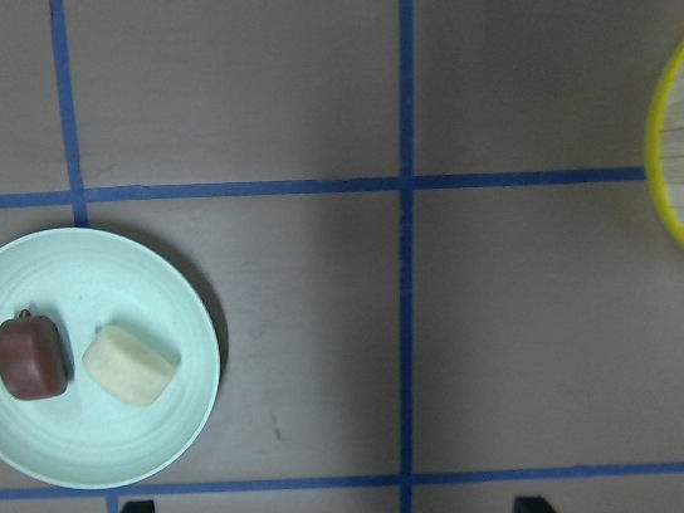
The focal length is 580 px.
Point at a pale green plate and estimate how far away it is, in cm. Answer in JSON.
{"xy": [84, 277], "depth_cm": 43.7}
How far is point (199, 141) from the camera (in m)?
0.421
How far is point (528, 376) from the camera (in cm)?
46.0
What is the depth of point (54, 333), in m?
0.433
